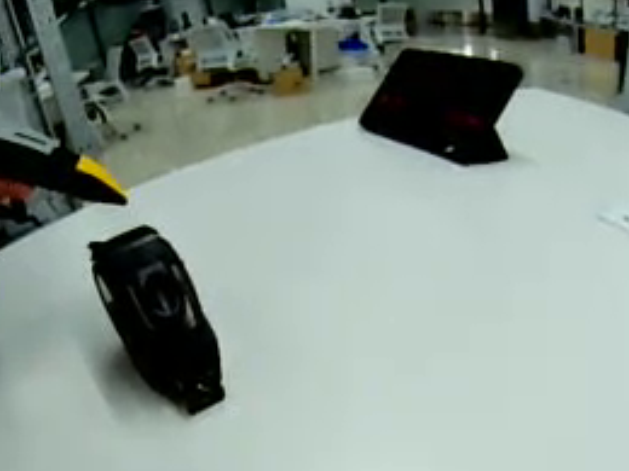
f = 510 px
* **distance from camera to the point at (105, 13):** 5.04 m
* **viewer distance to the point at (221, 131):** 3.47 m
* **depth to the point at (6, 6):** 1.24 m
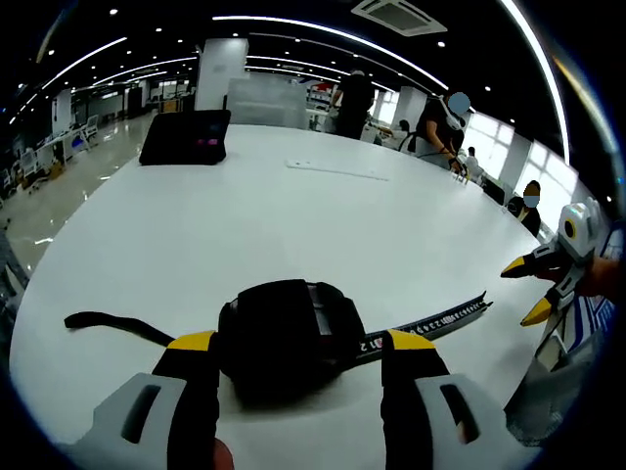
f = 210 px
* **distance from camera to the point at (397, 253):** 0.29 m
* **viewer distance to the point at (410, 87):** 4.39 m
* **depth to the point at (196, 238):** 0.23 m
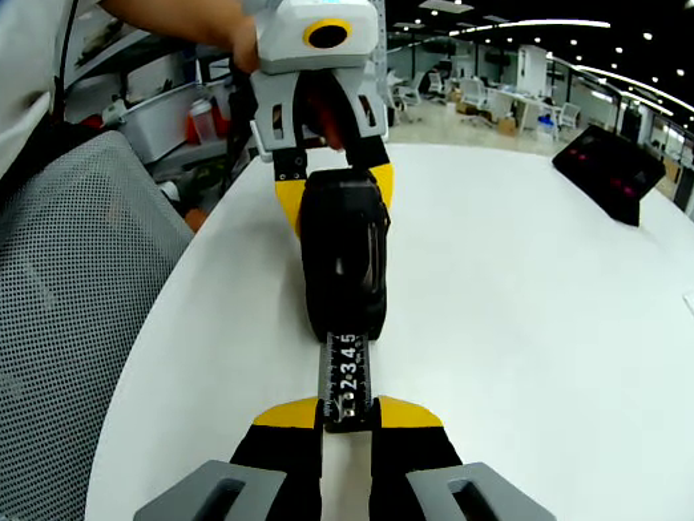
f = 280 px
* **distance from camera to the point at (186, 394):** 0.13 m
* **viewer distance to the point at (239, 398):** 0.14 m
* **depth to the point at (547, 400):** 0.12 m
